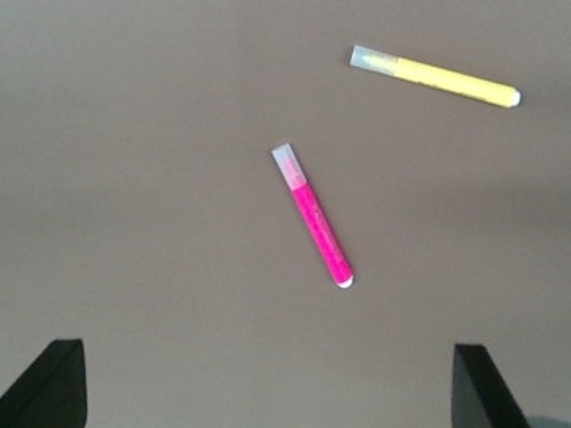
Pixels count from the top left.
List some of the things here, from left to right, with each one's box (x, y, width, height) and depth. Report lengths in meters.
pink marker: [273, 144, 80, 143], 0.505 m
yellow marker: [350, 45, 171, 63], 0.473 m

